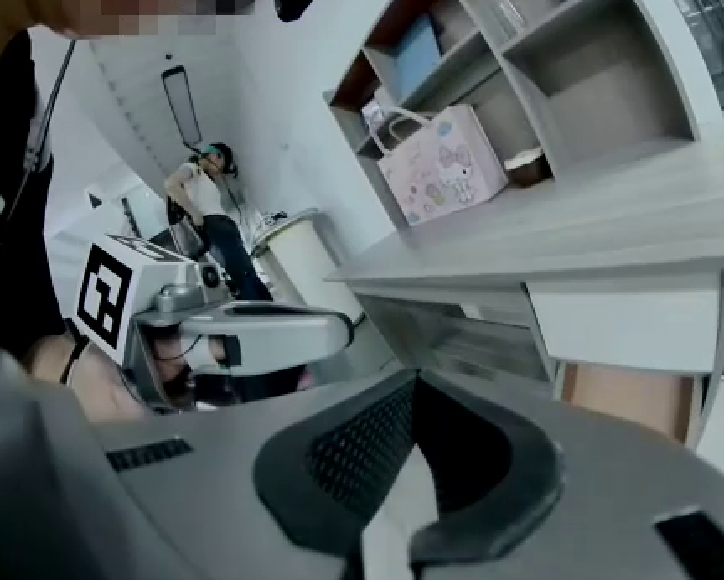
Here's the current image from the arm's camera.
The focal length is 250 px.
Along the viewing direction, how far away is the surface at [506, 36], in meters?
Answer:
0.289m
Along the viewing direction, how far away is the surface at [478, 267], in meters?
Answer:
0.291m
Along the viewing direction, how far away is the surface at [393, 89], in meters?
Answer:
0.550m
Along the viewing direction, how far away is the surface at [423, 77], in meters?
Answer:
0.440m
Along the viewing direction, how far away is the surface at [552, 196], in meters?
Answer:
0.313m
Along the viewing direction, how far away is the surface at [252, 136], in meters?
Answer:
2.131m
